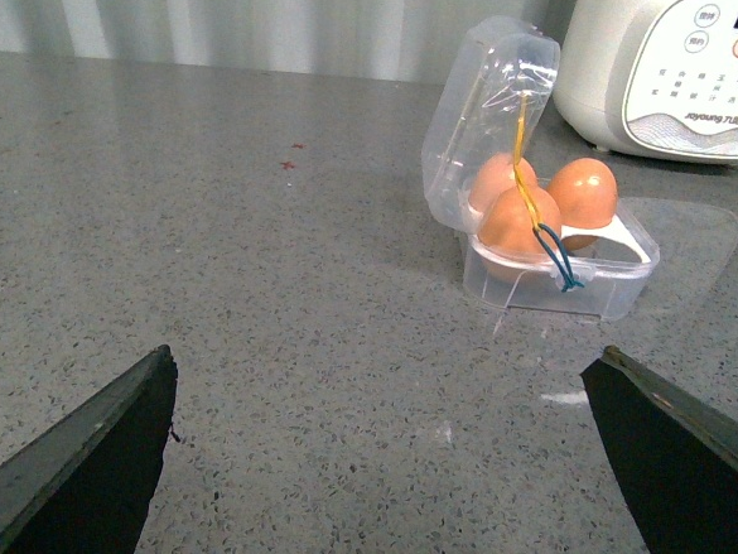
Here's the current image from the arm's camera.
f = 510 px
what sideways move puts the gripper in line with the egg at (495,178) (cm)? 8.1 centimeters to the right
Project the fingertip-to-egg at (495,178) vector onto the approach axis: how long is it (cm)? approx. 19.1 centimeters
